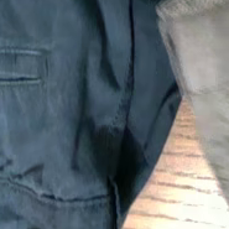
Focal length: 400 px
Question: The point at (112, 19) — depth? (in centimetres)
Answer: 17.7 centimetres.

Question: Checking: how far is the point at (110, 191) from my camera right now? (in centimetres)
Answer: 19.4 centimetres.

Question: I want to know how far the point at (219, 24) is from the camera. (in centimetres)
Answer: 19.8 centimetres.

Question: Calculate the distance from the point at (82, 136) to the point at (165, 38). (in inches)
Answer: 2.5 inches.

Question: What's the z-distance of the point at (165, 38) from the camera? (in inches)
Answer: 7.8 inches.

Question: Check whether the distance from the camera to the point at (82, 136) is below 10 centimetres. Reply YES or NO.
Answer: NO.

